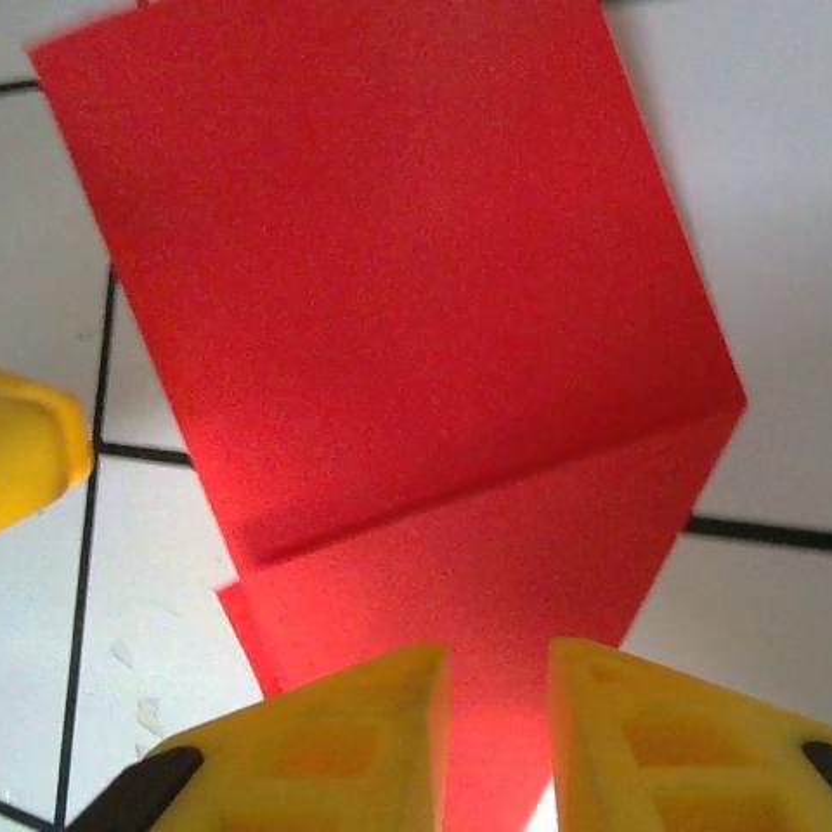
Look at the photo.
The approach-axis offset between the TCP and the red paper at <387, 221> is seven centimetres.
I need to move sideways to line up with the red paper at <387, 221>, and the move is two centimetres left.
